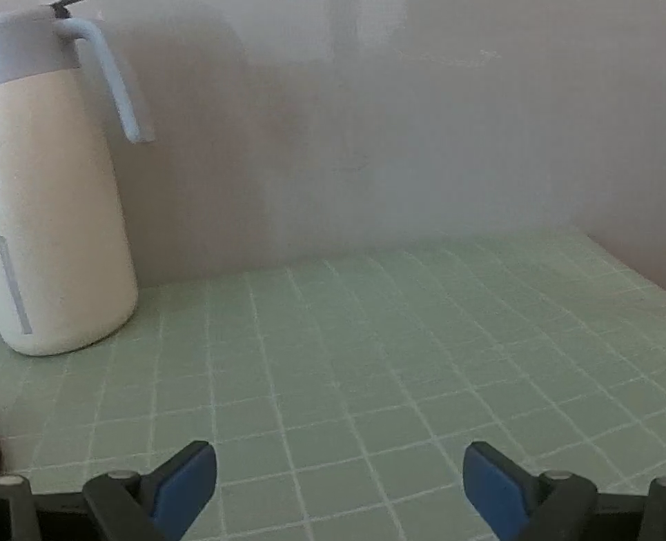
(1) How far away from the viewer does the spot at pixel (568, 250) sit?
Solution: 0.479 meters from the camera.
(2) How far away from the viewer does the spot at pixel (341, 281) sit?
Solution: 0.437 meters from the camera.
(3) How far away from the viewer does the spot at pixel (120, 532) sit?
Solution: 0.066 meters from the camera.
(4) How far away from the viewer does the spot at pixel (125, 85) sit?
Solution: 0.321 meters from the camera.
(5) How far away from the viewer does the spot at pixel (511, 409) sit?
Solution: 0.262 meters from the camera.
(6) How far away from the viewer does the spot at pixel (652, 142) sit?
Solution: 0.544 meters from the camera.
